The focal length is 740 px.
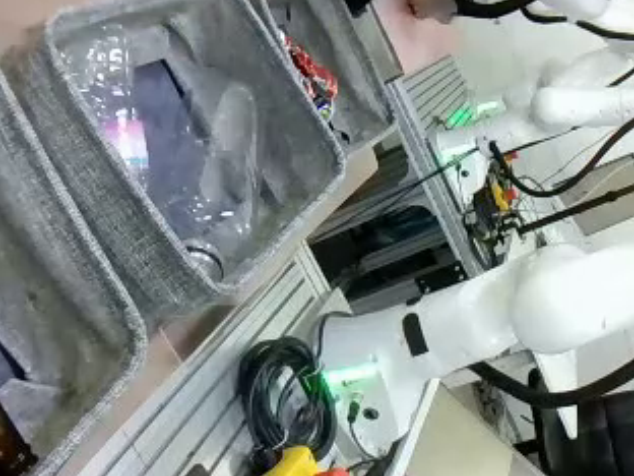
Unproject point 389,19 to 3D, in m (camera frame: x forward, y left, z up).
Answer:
(2.053, -0.194, 0.630)

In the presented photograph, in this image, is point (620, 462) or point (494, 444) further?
point (620, 462)

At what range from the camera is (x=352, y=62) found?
3.240 feet

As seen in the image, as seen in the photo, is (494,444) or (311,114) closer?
(311,114)

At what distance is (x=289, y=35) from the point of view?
0.968 metres

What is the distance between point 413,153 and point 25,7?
5.230 feet

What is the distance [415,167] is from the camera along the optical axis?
6.823ft

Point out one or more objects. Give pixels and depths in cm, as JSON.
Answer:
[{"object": "can basket", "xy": [344, 29], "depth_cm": 98.1}]

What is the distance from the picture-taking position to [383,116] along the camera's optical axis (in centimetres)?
100.2

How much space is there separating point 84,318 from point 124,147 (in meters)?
0.148

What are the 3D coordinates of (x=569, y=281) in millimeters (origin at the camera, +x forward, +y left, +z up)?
(850, -303, -49)

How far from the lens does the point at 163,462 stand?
69.7cm

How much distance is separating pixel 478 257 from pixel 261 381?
1.427 m

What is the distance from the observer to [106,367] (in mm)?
418

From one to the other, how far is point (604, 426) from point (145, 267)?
2658 mm

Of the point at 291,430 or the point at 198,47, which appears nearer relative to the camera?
the point at 198,47

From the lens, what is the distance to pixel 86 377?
420 millimetres

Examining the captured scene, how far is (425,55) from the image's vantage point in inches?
90.67
